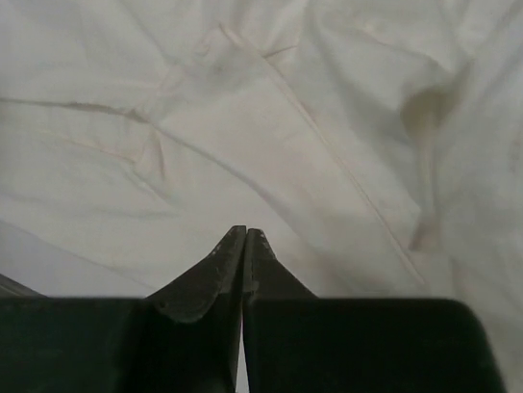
hand lateral shift for the white cloth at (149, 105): 77 millimetres to the left.
the white cloth along-axis offset from fingertips: 145 millimetres.
